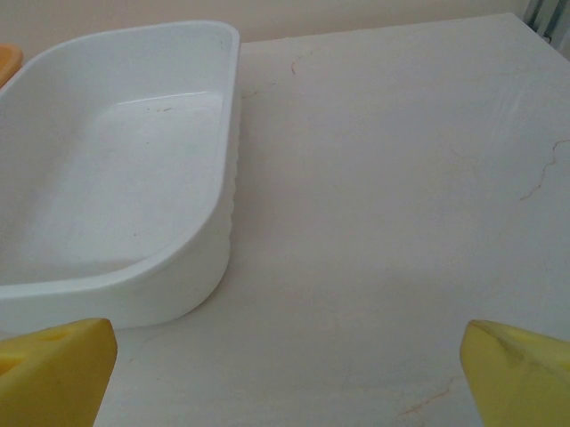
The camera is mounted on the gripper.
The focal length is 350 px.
The Euclidean distance from the white bin at pixel column 117, row 170 to the surface at column 517, row 177 measures 28.1 cm.
The camera sees the white bin at pixel column 117, row 170 at a depth of 26.5 cm.
Of the surface at column 517, row 177 and the surface at column 203, row 296, the lower depth value goes to the surface at column 203, row 296.
Between the surface at column 81, row 396 and the surface at column 296, row 235, the nearer to the camera turns out to be the surface at column 81, row 396.
Looking through the camera, the surface at column 421, row 406 is about 14.6 cm away.
In this image, the depth of the surface at column 134, row 374 is roughly 16.7 cm.
A string stretched from the surface at column 81, row 396 to the surface at column 296, row 235 would measure 14.4 cm.
